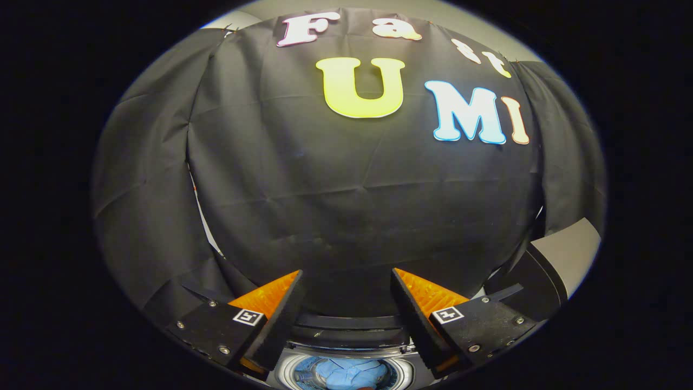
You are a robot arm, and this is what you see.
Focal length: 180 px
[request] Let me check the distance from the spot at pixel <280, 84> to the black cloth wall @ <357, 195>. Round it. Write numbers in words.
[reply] twenty-two inches
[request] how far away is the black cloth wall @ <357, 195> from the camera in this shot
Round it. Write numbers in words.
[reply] twenty-five inches
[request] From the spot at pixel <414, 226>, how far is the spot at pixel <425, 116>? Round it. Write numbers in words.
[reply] twenty inches
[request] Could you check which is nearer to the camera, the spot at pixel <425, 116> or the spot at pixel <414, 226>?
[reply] the spot at pixel <425, 116>
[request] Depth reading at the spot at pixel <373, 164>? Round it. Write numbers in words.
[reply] twenty-four inches
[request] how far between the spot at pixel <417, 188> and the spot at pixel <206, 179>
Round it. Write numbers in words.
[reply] thirty inches
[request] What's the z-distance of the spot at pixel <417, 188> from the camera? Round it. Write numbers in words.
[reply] twenty-five inches
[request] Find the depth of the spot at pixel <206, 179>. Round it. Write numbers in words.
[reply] seventeen inches
